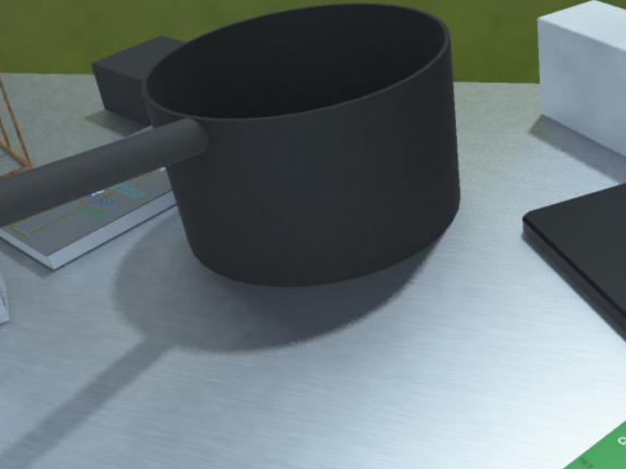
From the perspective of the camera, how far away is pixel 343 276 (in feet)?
1.839

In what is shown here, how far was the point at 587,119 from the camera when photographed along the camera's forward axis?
26.09 inches

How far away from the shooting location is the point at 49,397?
511 millimetres

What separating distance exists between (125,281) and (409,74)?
9.79 inches

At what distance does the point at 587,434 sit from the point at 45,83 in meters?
0.746

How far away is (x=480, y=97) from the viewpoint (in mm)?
765

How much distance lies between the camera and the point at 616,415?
427 mm

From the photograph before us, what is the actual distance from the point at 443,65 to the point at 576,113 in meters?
0.171

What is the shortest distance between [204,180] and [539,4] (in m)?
0.582

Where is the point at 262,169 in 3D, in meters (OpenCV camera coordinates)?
(-0.029, -0.037, 0.523)

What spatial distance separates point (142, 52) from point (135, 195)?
234 millimetres

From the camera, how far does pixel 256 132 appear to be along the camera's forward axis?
510 millimetres

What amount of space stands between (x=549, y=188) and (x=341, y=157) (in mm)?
175

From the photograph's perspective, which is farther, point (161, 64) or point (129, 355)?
point (161, 64)

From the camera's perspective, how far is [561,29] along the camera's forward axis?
65.5 cm

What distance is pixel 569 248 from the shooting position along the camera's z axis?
1.739 feet

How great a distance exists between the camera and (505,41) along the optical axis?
1027 mm

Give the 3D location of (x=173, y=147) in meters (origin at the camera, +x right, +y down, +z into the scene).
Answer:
(-0.077, -0.048, 0.504)

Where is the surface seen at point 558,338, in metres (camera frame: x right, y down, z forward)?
(0.130, 0.055, 0.482)
